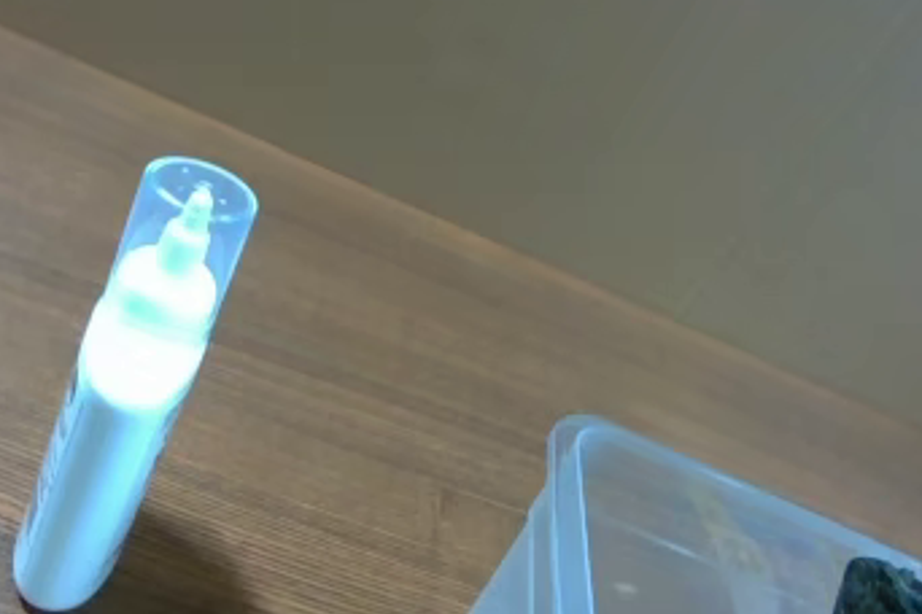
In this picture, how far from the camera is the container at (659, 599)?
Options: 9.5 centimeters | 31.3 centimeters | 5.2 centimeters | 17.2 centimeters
31.3 centimeters
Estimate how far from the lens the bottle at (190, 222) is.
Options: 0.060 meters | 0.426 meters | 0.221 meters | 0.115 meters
0.221 meters
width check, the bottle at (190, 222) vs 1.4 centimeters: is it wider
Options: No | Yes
Yes
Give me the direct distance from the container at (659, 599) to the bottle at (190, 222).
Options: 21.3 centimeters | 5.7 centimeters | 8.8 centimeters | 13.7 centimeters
21.3 centimeters
